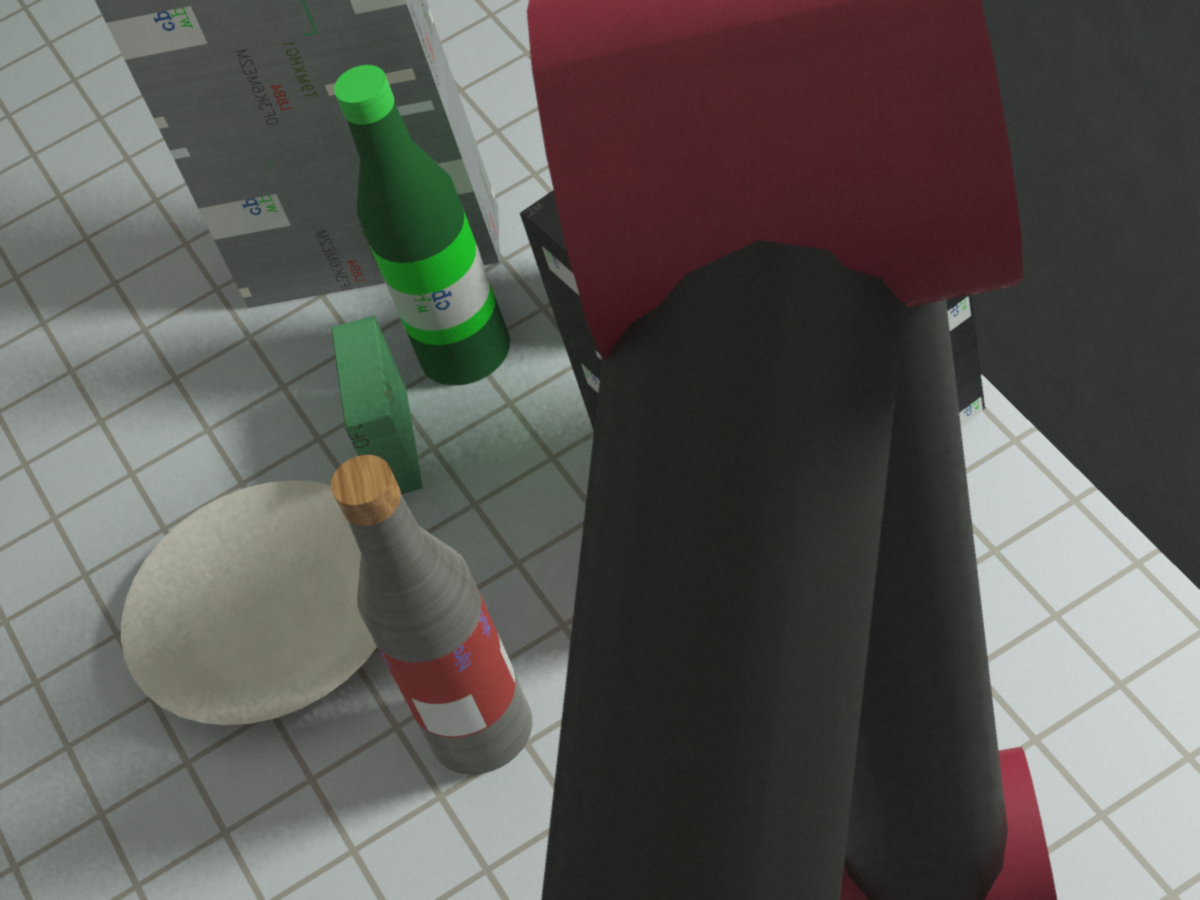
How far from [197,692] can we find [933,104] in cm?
89.0

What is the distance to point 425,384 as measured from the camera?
142.8 centimetres

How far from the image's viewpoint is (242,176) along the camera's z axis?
4.624ft

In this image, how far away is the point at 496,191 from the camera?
1523mm

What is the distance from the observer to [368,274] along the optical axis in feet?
4.865

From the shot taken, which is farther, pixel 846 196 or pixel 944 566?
pixel 944 566

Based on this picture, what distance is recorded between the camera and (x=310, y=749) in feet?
4.182

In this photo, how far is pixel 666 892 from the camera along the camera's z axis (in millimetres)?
504

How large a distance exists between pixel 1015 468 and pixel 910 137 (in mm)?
819

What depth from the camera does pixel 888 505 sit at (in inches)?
24.96

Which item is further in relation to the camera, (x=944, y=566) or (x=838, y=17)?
(x=944, y=566)

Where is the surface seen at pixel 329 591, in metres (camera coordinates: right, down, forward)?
(-0.160, 0.084, 1.337)

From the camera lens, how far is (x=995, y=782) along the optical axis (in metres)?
0.874

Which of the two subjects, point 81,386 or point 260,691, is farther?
point 81,386

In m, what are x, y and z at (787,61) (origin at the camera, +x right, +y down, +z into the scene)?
(0.041, -0.086, 0.497)

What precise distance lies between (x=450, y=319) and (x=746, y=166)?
0.885m

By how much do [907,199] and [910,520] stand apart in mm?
167
